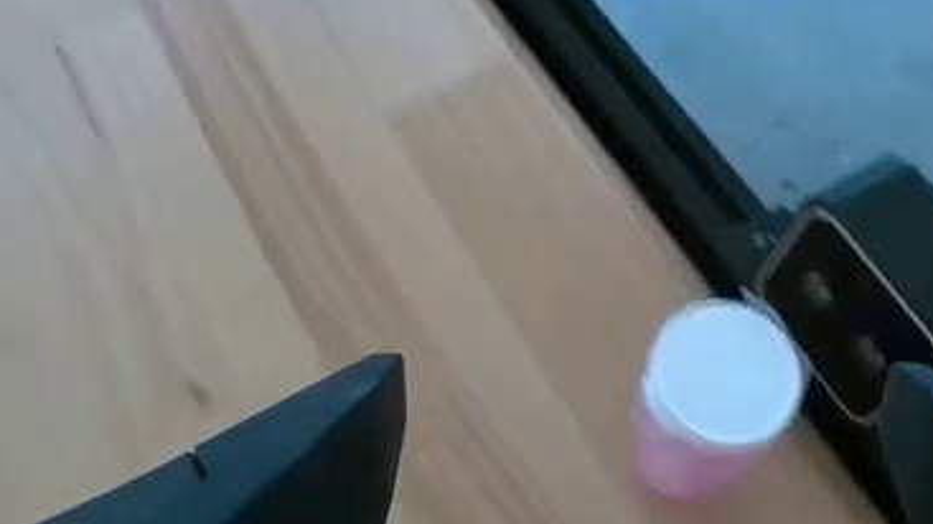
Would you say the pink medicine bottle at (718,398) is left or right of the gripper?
right
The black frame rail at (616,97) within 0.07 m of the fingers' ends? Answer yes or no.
No
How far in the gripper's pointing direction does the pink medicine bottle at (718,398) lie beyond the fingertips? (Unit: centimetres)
3.2
